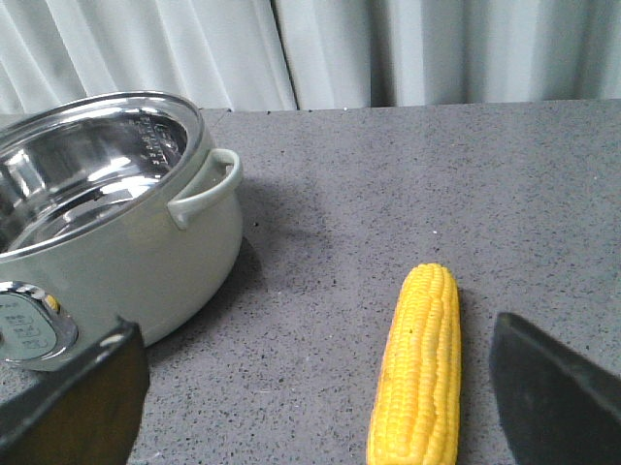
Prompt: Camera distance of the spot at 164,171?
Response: Maybe 0.480 meters.

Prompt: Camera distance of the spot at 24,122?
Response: Maybe 0.456 meters.

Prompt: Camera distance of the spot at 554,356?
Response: Maybe 0.086 meters.

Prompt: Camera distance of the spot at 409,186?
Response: Maybe 0.498 meters.

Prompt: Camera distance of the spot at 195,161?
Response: Maybe 0.354 meters.

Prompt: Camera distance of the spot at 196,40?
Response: Maybe 0.677 meters.

